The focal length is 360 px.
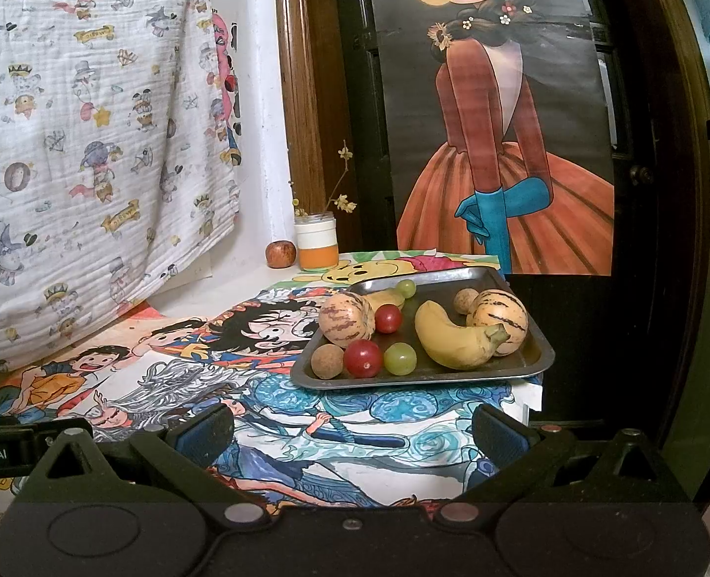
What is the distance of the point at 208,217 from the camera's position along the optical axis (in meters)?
0.597

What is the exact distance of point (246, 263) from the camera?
75.6 centimetres

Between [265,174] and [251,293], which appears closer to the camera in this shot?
[251,293]

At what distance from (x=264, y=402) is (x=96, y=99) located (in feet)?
1.506

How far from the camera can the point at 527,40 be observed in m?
0.725

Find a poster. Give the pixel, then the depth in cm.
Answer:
(496, 151), 84.1 cm

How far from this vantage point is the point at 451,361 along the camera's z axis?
0.255m

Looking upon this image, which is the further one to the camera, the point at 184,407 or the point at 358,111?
the point at 358,111

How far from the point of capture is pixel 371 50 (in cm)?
86.0

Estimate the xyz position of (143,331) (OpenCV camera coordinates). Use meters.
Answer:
(-0.294, 0.055, 0.449)

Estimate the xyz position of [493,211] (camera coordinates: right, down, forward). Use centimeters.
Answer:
(35.3, -20.2, 88.6)

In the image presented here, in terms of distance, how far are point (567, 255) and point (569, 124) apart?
0.345 meters

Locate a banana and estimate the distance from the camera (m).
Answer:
[452,341], 0.256 m

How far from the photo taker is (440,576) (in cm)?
3.7

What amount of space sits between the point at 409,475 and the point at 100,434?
8.68 inches

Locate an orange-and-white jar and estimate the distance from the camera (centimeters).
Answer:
[318, 242], 70.3 centimeters

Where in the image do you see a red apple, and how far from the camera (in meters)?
(281,254), 0.765 meters

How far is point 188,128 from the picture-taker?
0.556 meters

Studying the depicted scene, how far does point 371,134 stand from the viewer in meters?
0.931

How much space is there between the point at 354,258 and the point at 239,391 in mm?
531

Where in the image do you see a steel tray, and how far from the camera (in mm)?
(521, 370), 232 mm

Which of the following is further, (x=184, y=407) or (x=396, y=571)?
(x=184, y=407)
